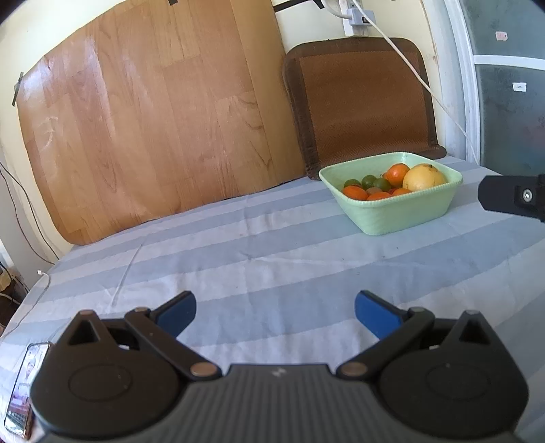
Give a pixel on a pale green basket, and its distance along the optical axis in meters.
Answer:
(401, 218), 0.268 meters

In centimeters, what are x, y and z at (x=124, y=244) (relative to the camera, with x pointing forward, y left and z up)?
(46.3, 32.8, -2.2)

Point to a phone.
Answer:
(24, 388)

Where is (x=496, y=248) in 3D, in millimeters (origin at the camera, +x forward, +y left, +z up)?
(207, -243, -17)

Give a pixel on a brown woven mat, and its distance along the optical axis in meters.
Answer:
(364, 102), 0.493 meters

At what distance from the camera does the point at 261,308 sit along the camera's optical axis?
0.766 ft

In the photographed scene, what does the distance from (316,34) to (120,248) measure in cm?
62.3

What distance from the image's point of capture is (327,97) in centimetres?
48.2

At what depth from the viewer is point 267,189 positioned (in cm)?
55.0

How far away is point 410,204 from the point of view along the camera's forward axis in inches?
9.96

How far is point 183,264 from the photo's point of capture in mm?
335

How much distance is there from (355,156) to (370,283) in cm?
40.6

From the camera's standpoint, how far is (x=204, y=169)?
521 millimetres

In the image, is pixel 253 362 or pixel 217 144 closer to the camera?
pixel 253 362

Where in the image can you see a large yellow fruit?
(423, 178)

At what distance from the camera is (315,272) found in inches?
10.30

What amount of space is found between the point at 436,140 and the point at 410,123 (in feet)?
0.34

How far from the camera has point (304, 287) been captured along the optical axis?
24.5 cm

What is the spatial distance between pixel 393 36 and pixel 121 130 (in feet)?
2.23

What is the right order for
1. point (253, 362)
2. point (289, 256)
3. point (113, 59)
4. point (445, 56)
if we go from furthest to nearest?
point (445, 56) → point (113, 59) → point (289, 256) → point (253, 362)

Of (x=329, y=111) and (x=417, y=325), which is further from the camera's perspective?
(x=329, y=111)

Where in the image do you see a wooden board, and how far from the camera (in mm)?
(153,115), 454 mm
